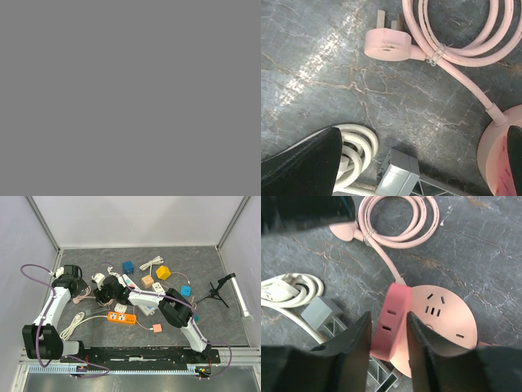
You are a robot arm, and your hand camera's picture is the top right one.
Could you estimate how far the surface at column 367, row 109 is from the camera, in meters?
0.266 m.

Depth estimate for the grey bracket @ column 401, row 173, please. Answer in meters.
0.247 m.

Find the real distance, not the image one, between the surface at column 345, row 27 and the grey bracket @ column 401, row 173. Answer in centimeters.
13.3 cm.

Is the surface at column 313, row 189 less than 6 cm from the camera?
No.

